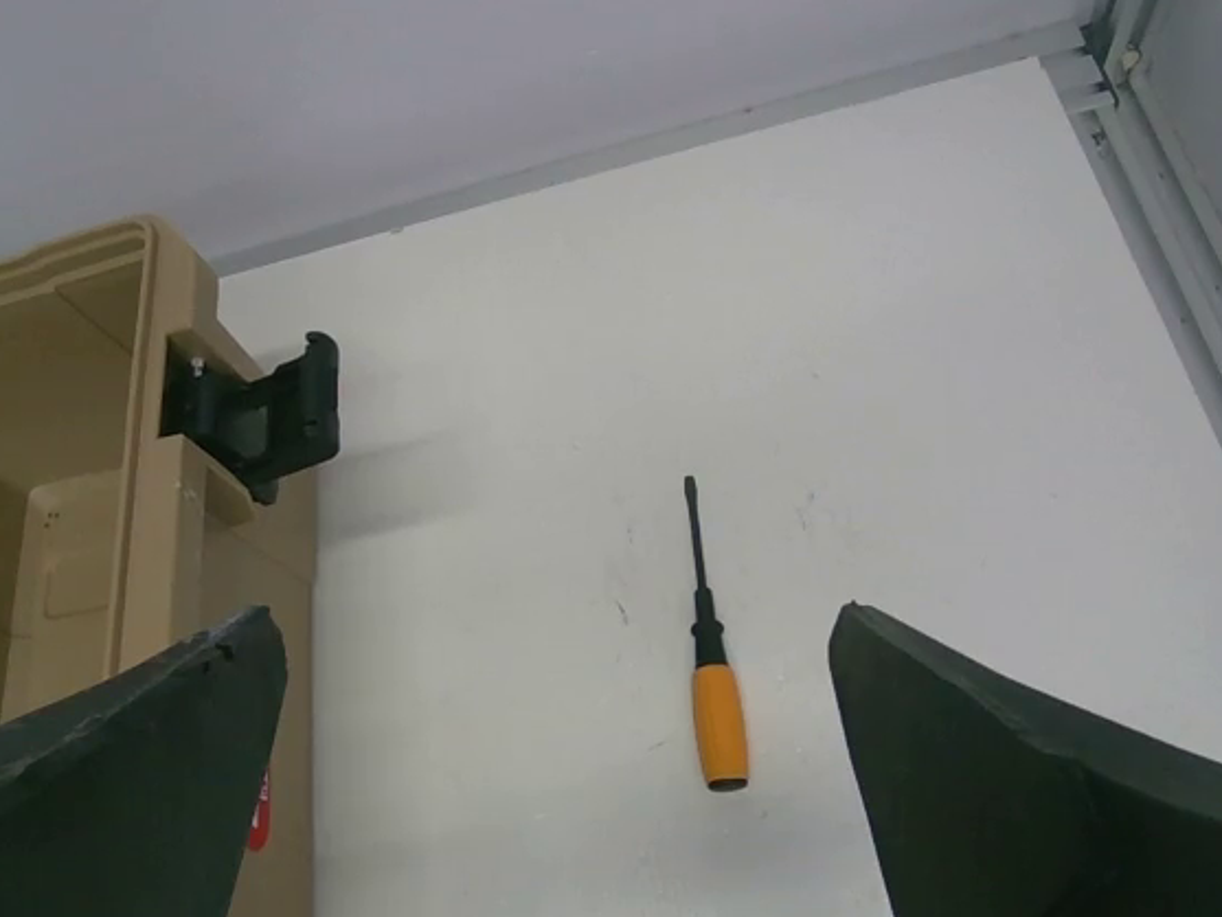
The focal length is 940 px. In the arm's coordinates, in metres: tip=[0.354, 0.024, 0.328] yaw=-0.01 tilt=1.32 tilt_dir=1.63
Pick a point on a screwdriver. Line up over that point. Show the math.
Screwdriver: pixel (707, 637)
Where the gripper would land: (734, 823)
Gap right in the image: about -0.006 m
Gap up in the image: about 0.085 m
Image right, in the arm's axes = (cos(yaw), sin(yaw)) = (cos(-0.01), sin(-0.01)) = (1.000, -0.010)
Image up, in the arm's axes = (-sin(yaw), cos(yaw)) = (0.010, 1.000)
Move = gap right * image right + gap up * image up = -0.006 * (1.000, -0.010) + 0.085 * (0.010, 1.000) = (-0.005, 0.085) m
New position = tip + move = (0.354, 0.024) + (-0.005, 0.085) = (0.349, 0.109) m
Distance to move = sqrt((-0.005)^2 + 0.085^2) = 0.085 m
Lined up already (within 0.02 m)? 0.085 >= 0.02, so no
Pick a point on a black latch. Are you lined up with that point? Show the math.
Black latch: pixel (262, 406)
Where the gripper would land: (734, 823)
Gap right in the image: about -0.184 m
Gap up in the image: about 0.167 m
Image right, in the arm's axes = (cos(yaw), sin(yaw)) = (cos(-0.01), sin(-0.01)) = (1.000, -0.010)
Image up, in the arm's axes = (-sin(yaw), cos(yaw)) = (0.010, 1.000)
Move = gap right * image right + gap up * image up = -0.184 * (1.000, -0.010) + 0.167 * (0.010, 1.000) = (-0.182, 0.169) m
New position = tip + move = (0.354, 0.024) + (-0.182, 0.169) = (0.172, 0.193) m
Distance to move = sqrt((-0.182)^2 + 0.169^2) = 0.248 m
Lined up (within 0.02 m)? 0.248 >= 0.02, so no
